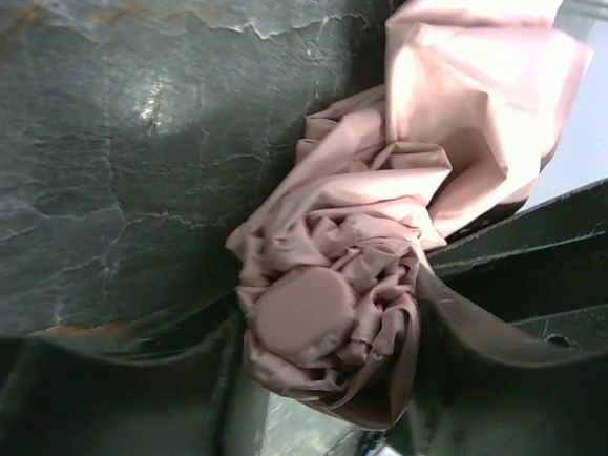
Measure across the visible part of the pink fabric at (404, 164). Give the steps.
Actual size ≈ 6.8 cm
Endpoints: (315, 113), (485, 211)
Size in pixels = √((485 - 315)² + (211 - 113)²) = 196 px
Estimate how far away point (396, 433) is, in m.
0.52
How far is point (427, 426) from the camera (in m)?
0.10
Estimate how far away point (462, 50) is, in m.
0.13
